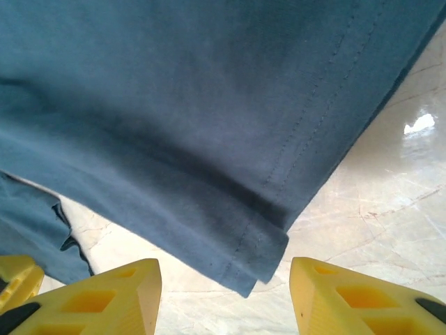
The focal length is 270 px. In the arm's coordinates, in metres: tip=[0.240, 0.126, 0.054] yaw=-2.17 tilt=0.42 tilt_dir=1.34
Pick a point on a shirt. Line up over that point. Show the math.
Shirt: at (210, 125)
Where the gripper would land: (251, 212)
Error right in the picture ~ -0.024 m
Error up in the picture ~ 0.031 m
Picture right, in the arm's axes = (cos(yaw), sin(yaw)) = (cos(-2.17), sin(-2.17)) = (-0.564, -0.826)
Picture up, in the arm's axes = (-sin(yaw), cos(yaw)) = (0.826, -0.564)
Move = error right * picture right + error up * picture up = -0.024 * (-0.564, -0.826) + 0.031 * (0.826, -0.564) = (0.039, 0.002) m
Target = tip + move = (0.240, 0.126) + (0.039, 0.002) = (0.279, 0.128) m
Distance to move = sqrt(0.039**2 + 0.002**2) = 0.039 m
Already lined up (within 0.02 m)? 0.039 >= 0.02, so no
